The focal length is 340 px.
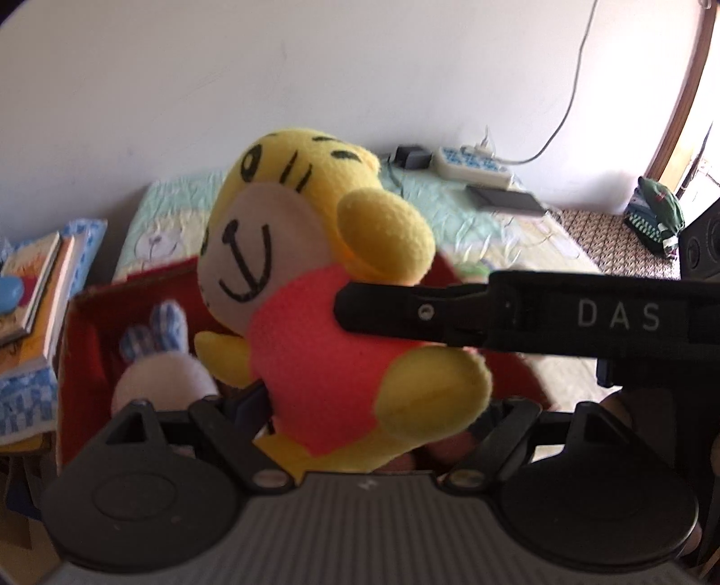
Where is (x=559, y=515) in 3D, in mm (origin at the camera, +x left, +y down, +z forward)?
(-35, 40, 45)

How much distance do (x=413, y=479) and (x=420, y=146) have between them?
26.41 inches

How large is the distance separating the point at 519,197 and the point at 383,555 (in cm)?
68.7

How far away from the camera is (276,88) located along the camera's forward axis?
47.0 centimetres

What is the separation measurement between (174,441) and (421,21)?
0.670 metres

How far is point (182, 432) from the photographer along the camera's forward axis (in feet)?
0.257

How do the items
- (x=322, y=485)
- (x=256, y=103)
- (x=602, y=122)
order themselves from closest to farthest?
(x=322, y=485) → (x=256, y=103) → (x=602, y=122)

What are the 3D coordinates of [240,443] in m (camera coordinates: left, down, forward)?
(0.031, 0.035, 0.071)

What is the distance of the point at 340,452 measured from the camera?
11.1 centimetres

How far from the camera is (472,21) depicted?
46.0cm

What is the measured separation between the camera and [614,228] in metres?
0.915

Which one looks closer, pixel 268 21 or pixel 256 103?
pixel 268 21

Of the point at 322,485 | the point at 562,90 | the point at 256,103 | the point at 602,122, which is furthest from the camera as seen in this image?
the point at 602,122

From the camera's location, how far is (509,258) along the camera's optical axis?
477 millimetres

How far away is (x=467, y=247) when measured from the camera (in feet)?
1.574

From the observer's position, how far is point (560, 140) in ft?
2.482

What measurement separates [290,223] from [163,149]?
532 mm

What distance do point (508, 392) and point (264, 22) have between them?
587 mm

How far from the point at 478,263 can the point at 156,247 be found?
45.4cm

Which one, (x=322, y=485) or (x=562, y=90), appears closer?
(x=322, y=485)

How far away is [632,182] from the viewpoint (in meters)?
1.010

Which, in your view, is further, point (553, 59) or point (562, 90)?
point (562, 90)

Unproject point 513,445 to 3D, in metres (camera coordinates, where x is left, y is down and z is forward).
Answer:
(-0.035, 0.036, 0.071)
